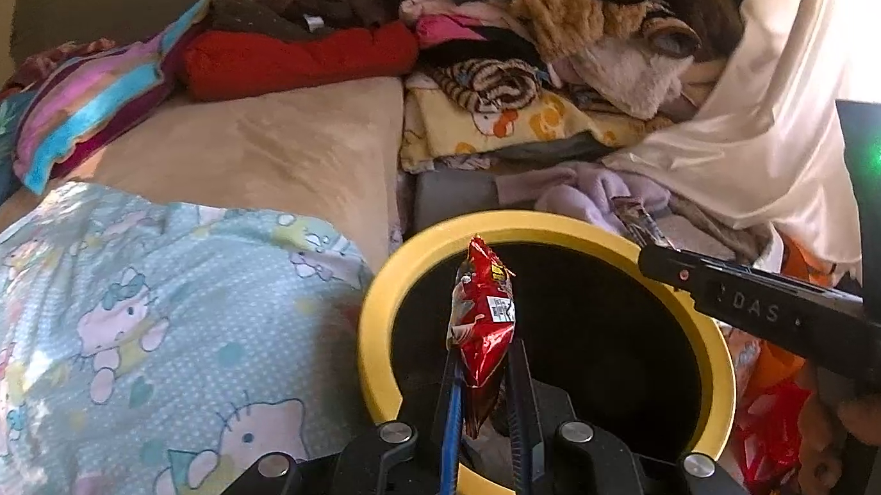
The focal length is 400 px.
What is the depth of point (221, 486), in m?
0.161
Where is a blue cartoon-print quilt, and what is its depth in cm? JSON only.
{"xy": [148, 347], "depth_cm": 21.0}
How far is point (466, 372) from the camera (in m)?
0.104
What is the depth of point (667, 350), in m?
0.315
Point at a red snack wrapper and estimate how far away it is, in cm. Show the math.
Pixel: (482, 317)
Endpoints: (447, 333), (511, 341)
Apparent size = √((511 - 447)² + (341 - 333)²) = 64 px
Actual size ≈ 1.9 cm
Depth = focal length × actual size / apparent size = 400 × 1.9 / 64 = 11.9 cm
